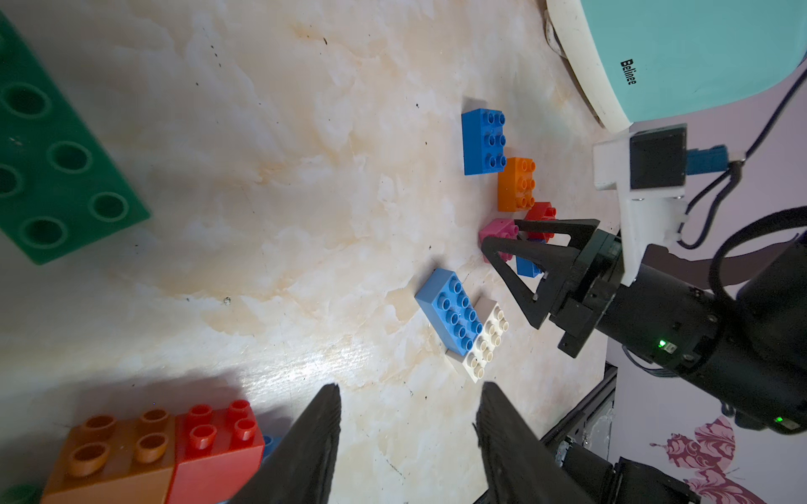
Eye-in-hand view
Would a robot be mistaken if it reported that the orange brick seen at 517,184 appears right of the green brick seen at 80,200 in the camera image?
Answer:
no
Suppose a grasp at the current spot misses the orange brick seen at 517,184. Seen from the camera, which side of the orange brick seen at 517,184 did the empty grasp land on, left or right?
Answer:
left
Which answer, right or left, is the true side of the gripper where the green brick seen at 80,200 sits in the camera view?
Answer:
left
